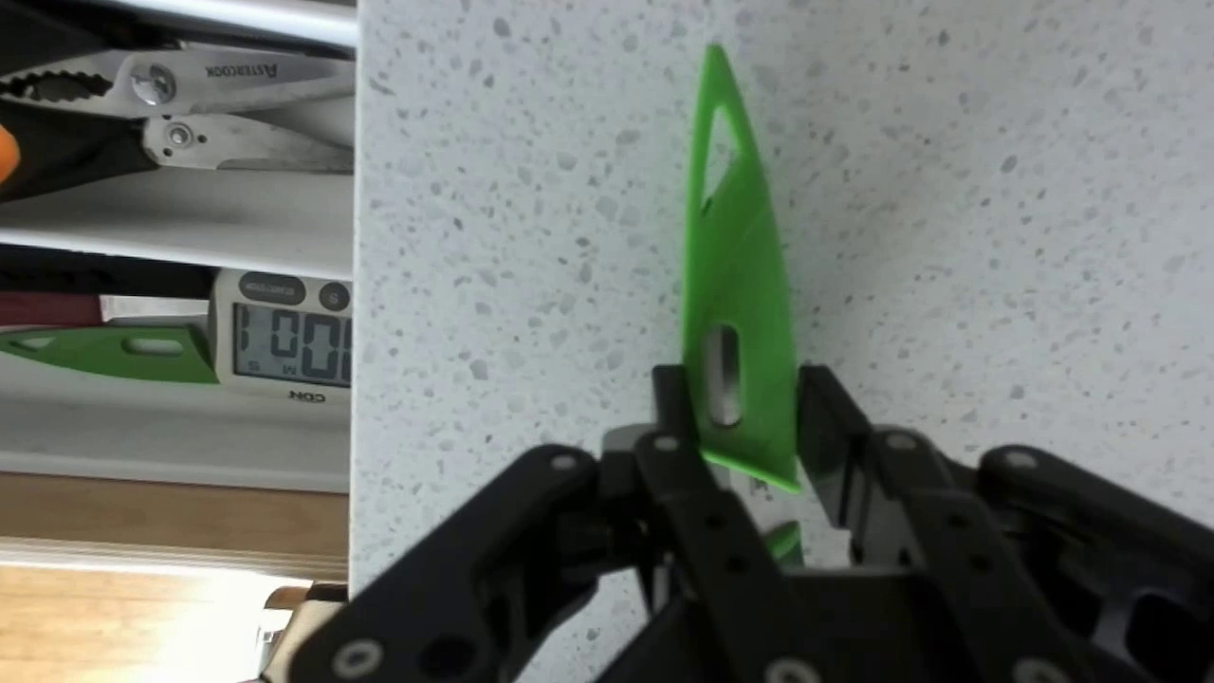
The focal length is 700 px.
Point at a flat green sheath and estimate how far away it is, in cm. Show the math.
Location: (744, 256)
Edge pixels: (728, 60), (743, 473)
Size in pixels = √((743 − 728)² + (473 − 60)²) = 413 px
Real size ≈ 9.1 cm
Distance from the camera = focal length × real size / size in pixels = 700 × 9.1 / 413 = 15.4 cm
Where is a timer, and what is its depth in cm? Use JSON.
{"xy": [289, 326], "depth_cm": 30.9}
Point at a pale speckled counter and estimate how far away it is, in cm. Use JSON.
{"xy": [531, 238], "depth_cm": 16.5}
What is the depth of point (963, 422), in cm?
19.3
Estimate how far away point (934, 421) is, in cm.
19.3
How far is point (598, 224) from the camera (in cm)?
16.6
